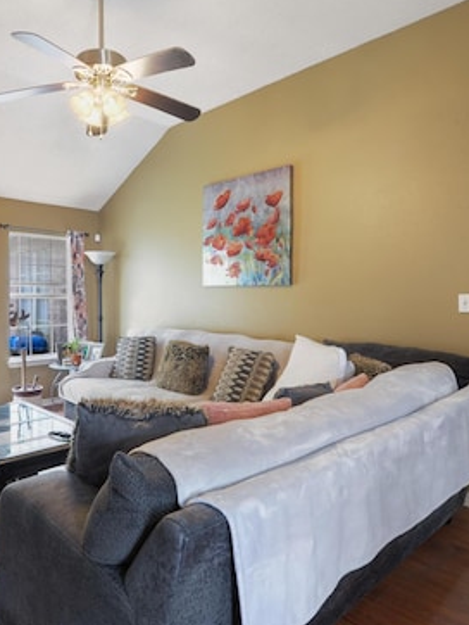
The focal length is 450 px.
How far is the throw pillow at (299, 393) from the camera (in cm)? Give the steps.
Edge pixels: (273, 398), (333, 390)
Actual size ~ 26.3 cm
Size in the image = sqrt((333 - 273)**2 + (398 - 390)**2) = 61 px
Distance from the camera = focal length * actual size / size in the image = 450 * 26.3 / 61 = 194.0 cm
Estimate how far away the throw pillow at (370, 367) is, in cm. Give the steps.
Edge pixels: (348, 355), (391, 369)
Actual size ~ 26.0 cm
Size in the image = sqrt((391 - 348)**2 + (369 - 355)**2) = 45 px
Distance from the camera = focal length * actual size / size in the image = 450 * 26.0 / 45 = 260.0 cm
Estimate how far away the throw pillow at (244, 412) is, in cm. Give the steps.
Edge pixels: (201, 410), (291, 406)
Actual size ~ 32.5 cm
Size in the image = sqrt((291 - 201)**2 + (410 - 406)**2) = 90 px
Distance from the camera = focal length * actual size / size in the image = 450 * 32.5 / 90 = 162.5 cm
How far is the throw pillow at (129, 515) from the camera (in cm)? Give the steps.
Edge pixels: (157, 458), (107, 566)
Actual size ~ 28.8 cm
Size in the image = sqrt((157 - 107)**2 + (566 - 458)**2) = 119 px
Distance from the camera = focal length * actual size / size in the image = 450 * 28.8 / 119 = 108.9 cm
